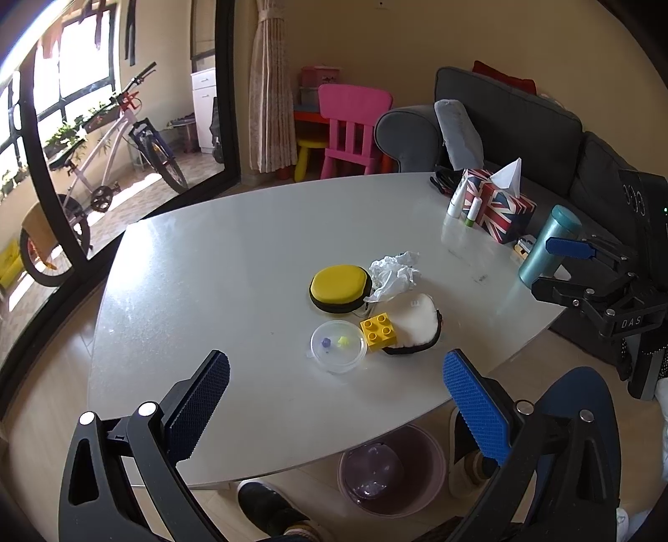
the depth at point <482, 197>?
roughly 47.4 centimetres
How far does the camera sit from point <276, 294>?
roughly 34.5 centimetres
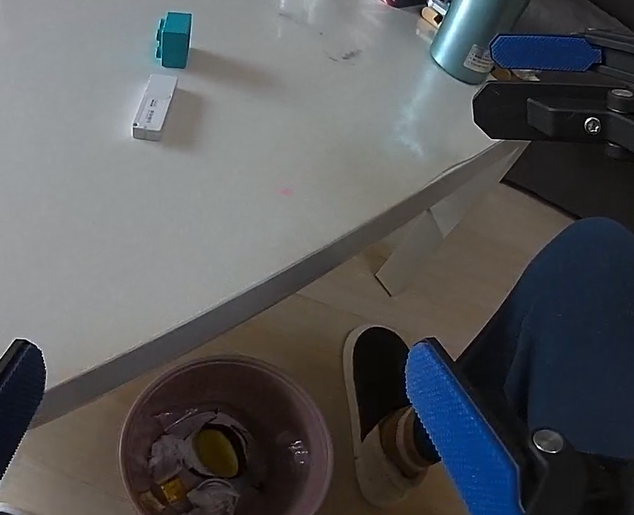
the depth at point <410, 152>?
roughly 32.0 centimetres
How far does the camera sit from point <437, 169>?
roughly 31.9 centimetres
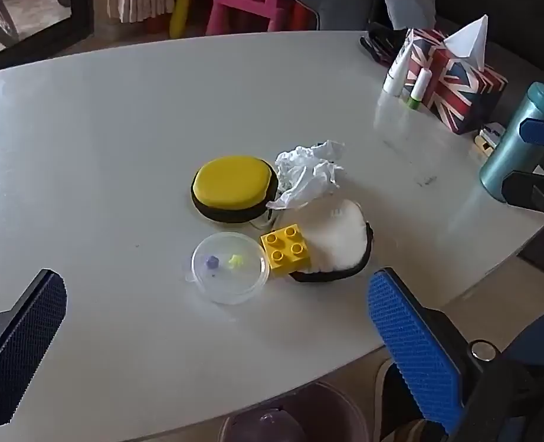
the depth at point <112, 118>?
roughly 39.5 centimetres
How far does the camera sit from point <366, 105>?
roughly 50.5 centimetres
